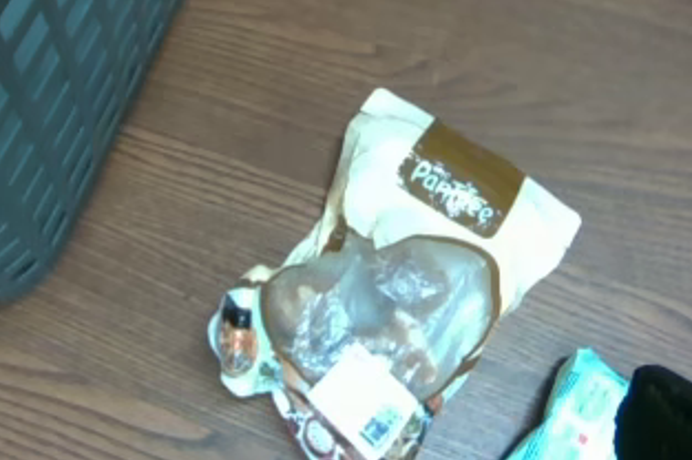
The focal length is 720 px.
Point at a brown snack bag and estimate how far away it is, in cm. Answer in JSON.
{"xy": [350, 330], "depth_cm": 39.0}
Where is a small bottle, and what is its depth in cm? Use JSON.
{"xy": [237, 330], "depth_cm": 39.1}
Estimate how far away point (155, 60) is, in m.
0.52
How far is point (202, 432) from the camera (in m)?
0.40
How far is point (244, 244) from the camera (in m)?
0.45
